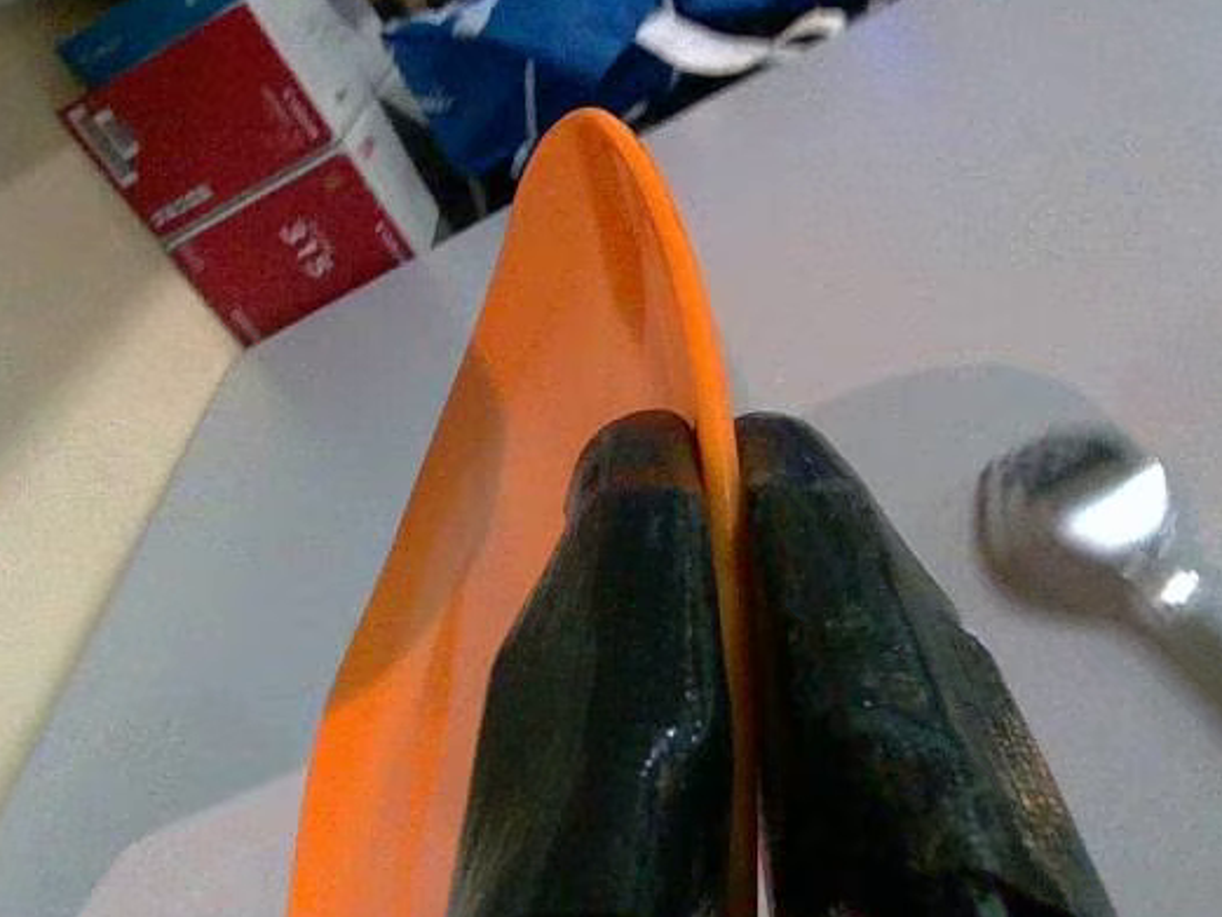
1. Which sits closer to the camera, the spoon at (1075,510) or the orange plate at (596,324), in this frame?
The orange plate
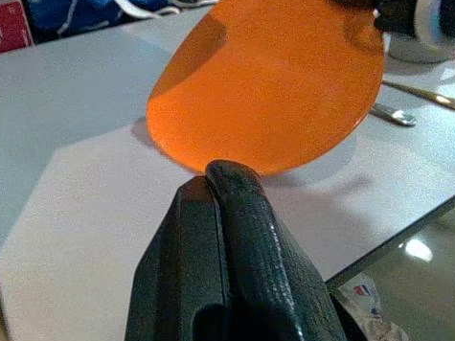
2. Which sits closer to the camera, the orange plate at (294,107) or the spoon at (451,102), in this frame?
The orange plate
